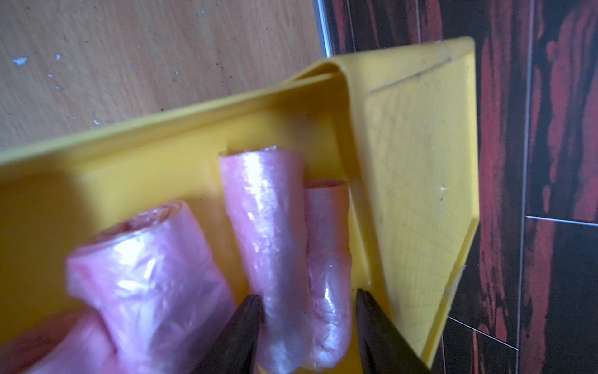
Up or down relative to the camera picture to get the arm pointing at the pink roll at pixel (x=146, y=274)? up
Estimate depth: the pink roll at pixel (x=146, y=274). about 67 millimeters
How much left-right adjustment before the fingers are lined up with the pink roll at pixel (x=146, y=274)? left by 51 millimeters
